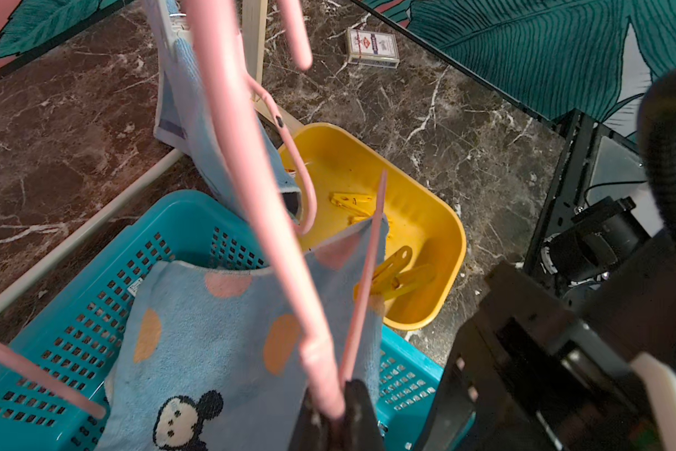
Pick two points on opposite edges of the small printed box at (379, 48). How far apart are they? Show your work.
True span: about 8.7 cm
Edge pixels: (348, 46), (397, 50)
Apparent span = sqrt((397 - 348)^2 + (50 - 46)^2) = 49 px
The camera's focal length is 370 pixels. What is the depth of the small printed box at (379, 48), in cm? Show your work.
Depth = focal length * true span / apparent span = 370 * 8.7 / 49 = 65.7 cm
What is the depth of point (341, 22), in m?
0.669
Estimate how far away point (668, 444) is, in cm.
8.5
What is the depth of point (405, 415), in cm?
36.9
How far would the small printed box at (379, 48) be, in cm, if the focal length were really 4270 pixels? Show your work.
Depth = focal length * true span / apparent span = 4270 * 8.7 / 49 = 758.1 cm
